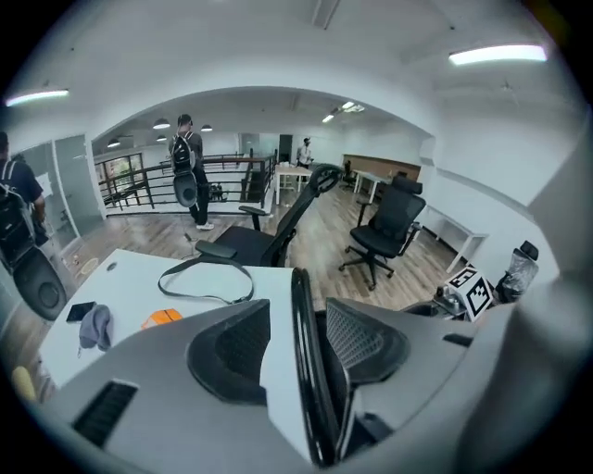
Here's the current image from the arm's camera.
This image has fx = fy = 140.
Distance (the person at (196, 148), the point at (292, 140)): 492.7 centimeters
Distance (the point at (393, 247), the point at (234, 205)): 274.4 centimeters
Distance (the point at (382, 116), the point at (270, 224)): 509.4 centimeters
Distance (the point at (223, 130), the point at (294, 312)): 656.6 centimeters
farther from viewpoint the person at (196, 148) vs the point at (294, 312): The person at (196, 148)
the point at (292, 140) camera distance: 529.1 centimeters
